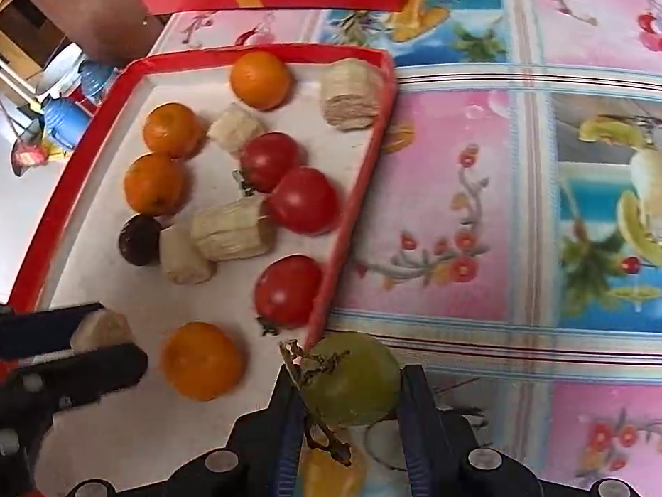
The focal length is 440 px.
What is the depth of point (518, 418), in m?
0.16
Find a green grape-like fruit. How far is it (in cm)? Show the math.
Location: (354, 377)
Opposite edges: (297, 379), (399, 379)
Span in pixels = 399 - 297 = 102 px
True span ≈ 2.6 cm
Distance = focal length × true span / span in pixels = 440 × 2.6 / 102 = 11.2 cm
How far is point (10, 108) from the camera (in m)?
1.56
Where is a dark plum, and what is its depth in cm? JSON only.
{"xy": [140, 239], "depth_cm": 21.5}
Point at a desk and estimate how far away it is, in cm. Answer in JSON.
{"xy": [656, 231], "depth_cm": 16.6}
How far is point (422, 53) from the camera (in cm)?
24.1
